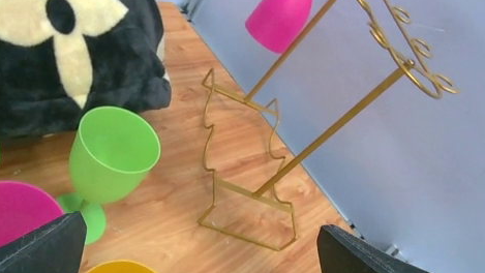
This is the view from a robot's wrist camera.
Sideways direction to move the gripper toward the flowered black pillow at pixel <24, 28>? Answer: left
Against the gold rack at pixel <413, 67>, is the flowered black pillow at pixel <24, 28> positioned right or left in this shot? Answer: left
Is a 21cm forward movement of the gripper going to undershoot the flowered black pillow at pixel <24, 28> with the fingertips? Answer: yes
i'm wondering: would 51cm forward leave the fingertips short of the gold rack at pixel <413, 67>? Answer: no
